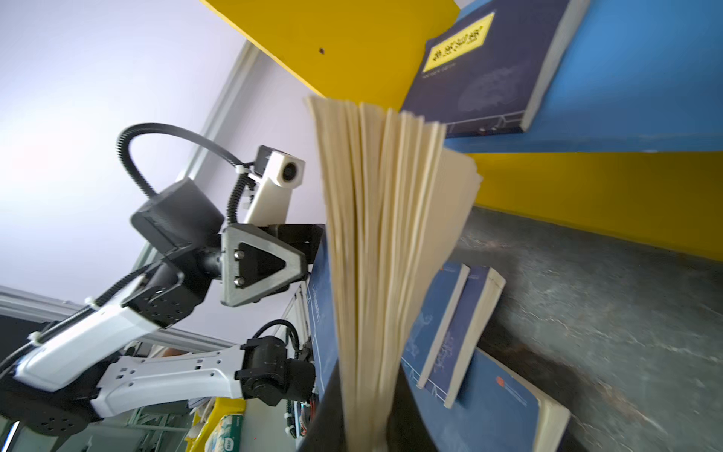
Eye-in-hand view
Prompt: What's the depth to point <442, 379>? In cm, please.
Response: ~25 centimeters

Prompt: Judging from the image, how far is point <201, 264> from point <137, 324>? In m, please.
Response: ~0.10 meters

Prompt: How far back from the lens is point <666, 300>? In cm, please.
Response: ~19 centimeters

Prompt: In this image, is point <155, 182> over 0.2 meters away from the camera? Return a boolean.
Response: true

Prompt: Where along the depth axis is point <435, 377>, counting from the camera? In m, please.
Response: ~0.25 meters

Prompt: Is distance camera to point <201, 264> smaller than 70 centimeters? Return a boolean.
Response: true

